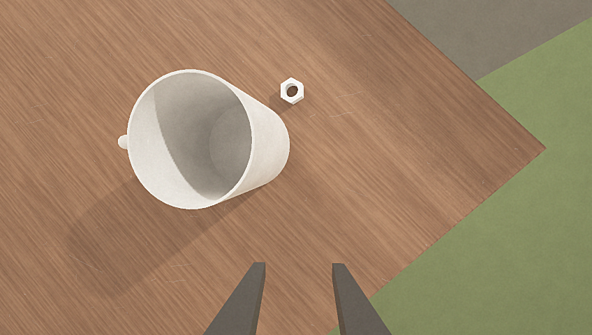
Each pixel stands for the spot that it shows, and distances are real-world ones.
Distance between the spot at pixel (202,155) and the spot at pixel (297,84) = 108 millimeters
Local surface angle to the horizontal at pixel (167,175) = 90 degrees
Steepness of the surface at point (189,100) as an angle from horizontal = 90 degrees
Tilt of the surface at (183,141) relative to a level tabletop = 90 degrees
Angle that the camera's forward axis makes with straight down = 10 degrees
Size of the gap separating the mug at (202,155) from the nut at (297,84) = 14 millimeters
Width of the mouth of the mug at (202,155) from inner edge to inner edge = 79 millimeters
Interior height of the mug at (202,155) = 102 millimeters
